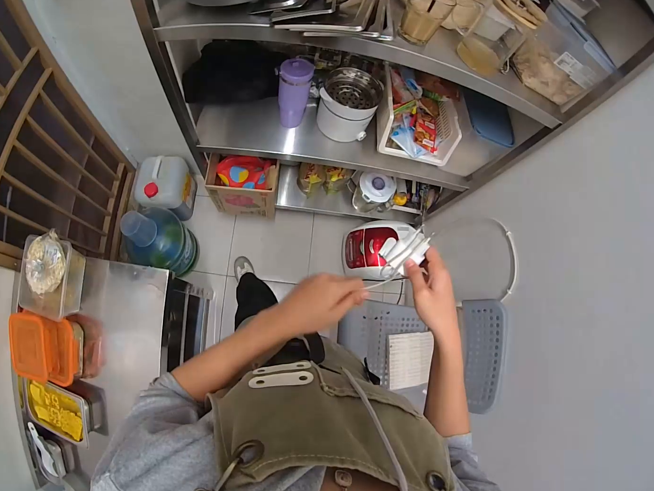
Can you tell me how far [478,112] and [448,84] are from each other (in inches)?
4.94

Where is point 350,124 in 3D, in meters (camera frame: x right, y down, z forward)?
(0.073, -0.361, 0.815)

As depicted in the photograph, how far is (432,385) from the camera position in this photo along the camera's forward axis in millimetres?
371

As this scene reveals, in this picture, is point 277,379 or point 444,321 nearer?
point 277,379

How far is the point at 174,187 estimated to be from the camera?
3.596 ft

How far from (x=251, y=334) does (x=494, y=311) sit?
0.752 meters

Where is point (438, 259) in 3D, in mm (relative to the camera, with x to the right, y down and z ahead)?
(148, 18, 365)

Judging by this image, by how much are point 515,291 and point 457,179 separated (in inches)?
17.24

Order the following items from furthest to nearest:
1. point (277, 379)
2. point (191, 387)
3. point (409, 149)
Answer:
point (409, 149) → point (191, 387) → point (277, 379)

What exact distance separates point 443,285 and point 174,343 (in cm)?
91.2

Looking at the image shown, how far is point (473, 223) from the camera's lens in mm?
920

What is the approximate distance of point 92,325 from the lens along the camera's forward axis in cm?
56.9

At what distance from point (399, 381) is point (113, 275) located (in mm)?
984

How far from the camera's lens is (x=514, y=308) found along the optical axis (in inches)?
27.87

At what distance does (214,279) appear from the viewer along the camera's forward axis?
4.397 feet

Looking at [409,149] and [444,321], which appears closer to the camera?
[444,321]

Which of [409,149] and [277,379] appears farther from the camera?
[409,149]

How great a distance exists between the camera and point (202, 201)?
4.774 ft

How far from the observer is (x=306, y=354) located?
459 mm

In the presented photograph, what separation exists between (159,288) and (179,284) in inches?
14.76

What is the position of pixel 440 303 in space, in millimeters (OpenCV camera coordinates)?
(145, 74, 345)

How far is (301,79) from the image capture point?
66.3cm

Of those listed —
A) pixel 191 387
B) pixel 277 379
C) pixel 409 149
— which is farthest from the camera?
pixel 409 149
